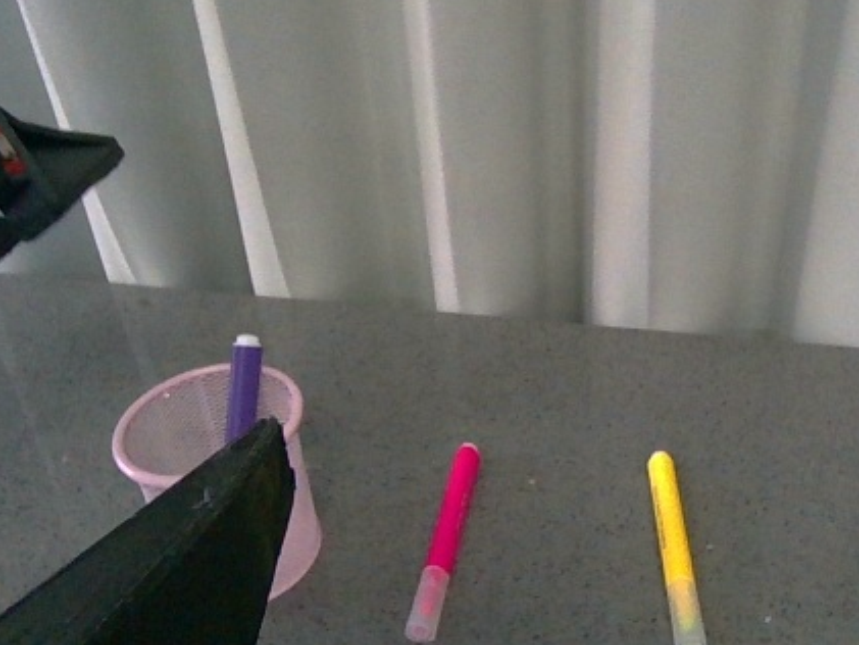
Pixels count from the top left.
Query: Estimate the straight-line distance from the gripper tips to the purple pen seen at (245, 358). Give it in cm. Roughly is fine.
Result: ~37 centimetres
Query: Estimate the straight-line distance from the gripper tips to the pink pen seen at (427, 607). Give it in cm. Roughly is fine.
Result: ~36 centimetres
